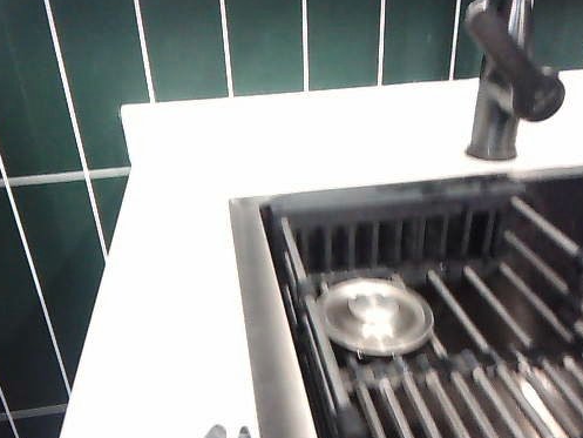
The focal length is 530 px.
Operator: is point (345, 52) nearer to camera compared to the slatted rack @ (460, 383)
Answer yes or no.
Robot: no
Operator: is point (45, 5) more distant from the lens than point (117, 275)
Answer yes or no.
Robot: yes
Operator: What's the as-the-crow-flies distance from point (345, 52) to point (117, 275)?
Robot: 0.326m
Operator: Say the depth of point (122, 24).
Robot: 0.495m
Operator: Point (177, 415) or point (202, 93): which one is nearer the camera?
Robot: point (177, 415)
